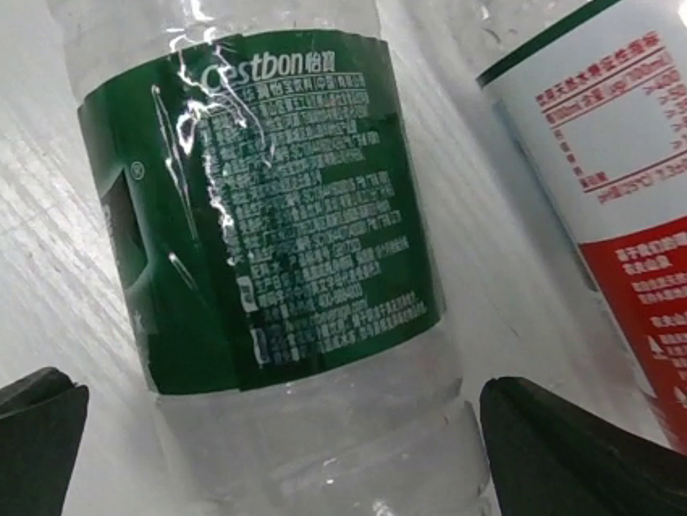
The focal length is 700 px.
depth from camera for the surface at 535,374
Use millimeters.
177

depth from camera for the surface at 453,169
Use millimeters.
172

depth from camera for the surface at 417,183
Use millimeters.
172

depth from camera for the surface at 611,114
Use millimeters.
117

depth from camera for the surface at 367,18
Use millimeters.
164

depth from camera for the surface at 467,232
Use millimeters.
173

